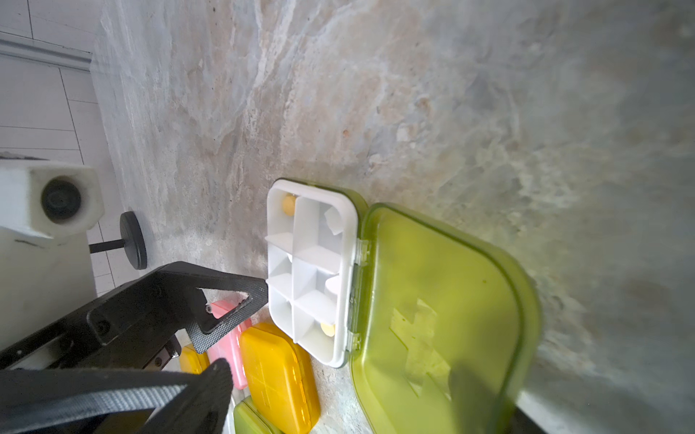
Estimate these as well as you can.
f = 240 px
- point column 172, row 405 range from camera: 6.8 centimetres
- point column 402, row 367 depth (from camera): 12.6 centimetres
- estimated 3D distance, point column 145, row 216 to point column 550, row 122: 54.8 centimetres
